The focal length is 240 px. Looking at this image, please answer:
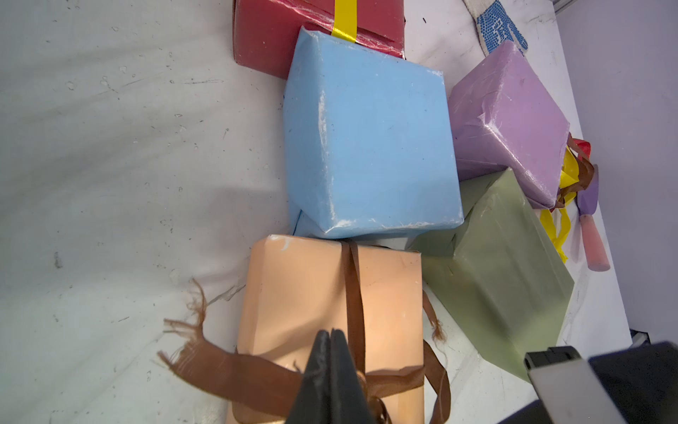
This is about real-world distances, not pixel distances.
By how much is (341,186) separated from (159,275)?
144 millimetres

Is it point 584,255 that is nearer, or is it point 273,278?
point 273,278

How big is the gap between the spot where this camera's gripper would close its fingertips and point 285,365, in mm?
60

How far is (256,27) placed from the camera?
6.91 inches

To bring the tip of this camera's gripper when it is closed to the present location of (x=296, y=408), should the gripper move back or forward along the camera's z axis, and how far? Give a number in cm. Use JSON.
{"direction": "back", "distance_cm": 3.5}

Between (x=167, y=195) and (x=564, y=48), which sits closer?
(x=167, y=195)

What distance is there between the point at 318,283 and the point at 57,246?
0.551 feet

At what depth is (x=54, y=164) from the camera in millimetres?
156

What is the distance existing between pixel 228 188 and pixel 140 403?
14.9 cm

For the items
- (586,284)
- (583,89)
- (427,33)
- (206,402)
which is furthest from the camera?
(583,89)

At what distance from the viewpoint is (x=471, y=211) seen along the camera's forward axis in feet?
0.777

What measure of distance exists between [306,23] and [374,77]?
0.197 feet

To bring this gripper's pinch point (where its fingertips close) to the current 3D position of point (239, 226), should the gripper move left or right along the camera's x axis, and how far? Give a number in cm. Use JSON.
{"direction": "left", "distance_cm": 7.8}

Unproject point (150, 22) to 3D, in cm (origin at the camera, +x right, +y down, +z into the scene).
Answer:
(-14.7, -14.0, 19.0)

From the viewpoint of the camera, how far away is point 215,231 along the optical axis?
0.625 feet

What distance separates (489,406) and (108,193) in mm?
437

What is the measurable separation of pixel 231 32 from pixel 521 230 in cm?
34.0

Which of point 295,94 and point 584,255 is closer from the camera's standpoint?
point 295,94

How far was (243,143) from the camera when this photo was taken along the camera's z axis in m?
0.208

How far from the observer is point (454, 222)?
0.195 metres

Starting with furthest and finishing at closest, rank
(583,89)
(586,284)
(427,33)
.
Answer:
(583,89)
(586,284)
(427,33)

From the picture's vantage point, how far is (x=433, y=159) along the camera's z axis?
0.634 feet

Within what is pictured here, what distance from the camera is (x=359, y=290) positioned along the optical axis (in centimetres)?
16.2

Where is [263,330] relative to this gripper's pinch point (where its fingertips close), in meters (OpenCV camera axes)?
(-0.040, 0.014, 0.040)

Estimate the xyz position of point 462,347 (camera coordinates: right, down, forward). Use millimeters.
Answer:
(153, 155, 283)

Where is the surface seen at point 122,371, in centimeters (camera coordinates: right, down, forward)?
(-13.9, 10.0, 15.6)

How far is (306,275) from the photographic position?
0.491 ft
